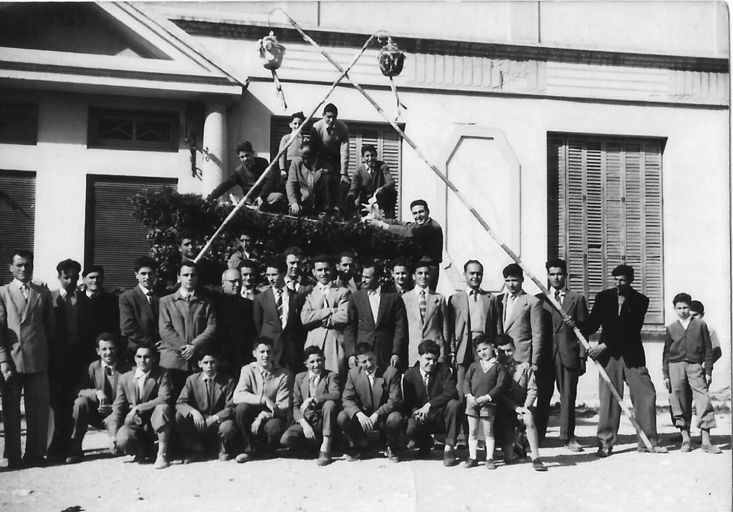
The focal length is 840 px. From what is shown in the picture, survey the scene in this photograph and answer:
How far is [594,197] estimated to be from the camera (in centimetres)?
858

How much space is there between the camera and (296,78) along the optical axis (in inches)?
319

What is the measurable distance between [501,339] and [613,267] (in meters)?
2.79

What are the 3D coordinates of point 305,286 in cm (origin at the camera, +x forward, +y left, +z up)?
(647, 47, -23)

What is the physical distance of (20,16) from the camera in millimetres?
7055

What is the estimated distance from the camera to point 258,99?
816 cm

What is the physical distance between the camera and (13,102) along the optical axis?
7.67 meters

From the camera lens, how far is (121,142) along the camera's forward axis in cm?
826

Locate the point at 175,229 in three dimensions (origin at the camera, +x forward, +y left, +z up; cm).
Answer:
(648, 147, 20)

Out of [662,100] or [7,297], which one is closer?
[7,297]

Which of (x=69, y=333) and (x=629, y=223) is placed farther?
(x=629, y=223)

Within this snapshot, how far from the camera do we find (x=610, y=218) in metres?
8.51

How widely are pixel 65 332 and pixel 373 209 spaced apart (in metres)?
2.73

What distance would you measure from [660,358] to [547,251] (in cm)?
166

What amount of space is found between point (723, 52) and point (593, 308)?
2.63m

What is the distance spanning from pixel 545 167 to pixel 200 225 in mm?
3521

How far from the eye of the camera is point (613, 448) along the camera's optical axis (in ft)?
20.8

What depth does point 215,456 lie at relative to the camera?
5.88m

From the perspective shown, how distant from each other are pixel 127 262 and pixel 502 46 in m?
4.14

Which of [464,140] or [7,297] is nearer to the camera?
[7,297]

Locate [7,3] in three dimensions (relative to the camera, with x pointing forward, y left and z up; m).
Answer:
(6.93, 2.95, 2.08)
